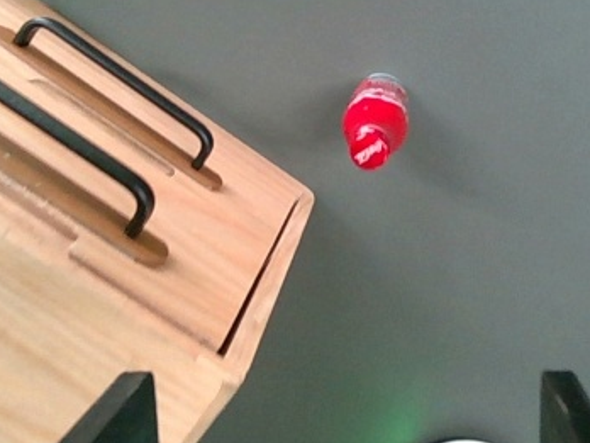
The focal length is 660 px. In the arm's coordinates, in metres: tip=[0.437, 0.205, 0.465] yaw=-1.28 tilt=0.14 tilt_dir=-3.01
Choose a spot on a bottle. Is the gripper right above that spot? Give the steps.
Bottle: pixel (377, 114)
Where the gripper would land: (381, 104)
Gap right in the picture ≈ -0.004 m
Gap up in the picture ≈ -0.005 m
Picture right, in the arm's axes = (cos(yaw), sin(yaw)) = (cos(-1.28), sin(-1.28)) = (0.287, -0.958)
Picture up, in the arm's axes = (-sin(yaw), cos(yaw)) = (0.958, 0.287)
Move = gap right × picture right + gap up × picture up = -0.004 × (0.287, -0.958) + (-0.005) × (0.958, 0.287) = (-0.006, 0.002) m
Target = tip + move = (0.437, 0.205) + (-0.006, 0.002) = (0.431, 0.207) m
Length of the move = √((-0.006)² + 0.002²) = 0.006 m
Lined up (within 0.02 m)? 0.006 < 0.02, so yes
